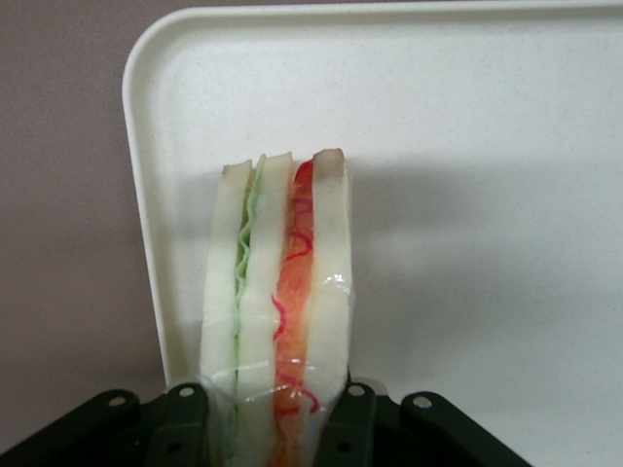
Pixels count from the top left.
### Please give distance of the point at column 345, row 107 from the sandwich at pixel column 276, row 311. Roughly is fine.
10 cm

### Please give distance of the point at column 151, row 393 from the point at column 433, row 333. Roughly is fine.
15 cm

### Please give distance of the point at column 510, row 200 from the point at column 88, row 107. Roughly is fine.
20 cm

### Please give distance of the point at column 276, row 26 from the point at column 4, row 304. Roughly is fine.
19 cm

### Need depth of the sandwich at pixel column 276, row 311 from the camera. Roughly is fine.
12 cm

### Determine whether the point at column 510, row 200 is located at a distance greater than 33 cm from the camera.
no

### What's the depth to the point at column 345, row 107? Roughly is fine.
16 cm

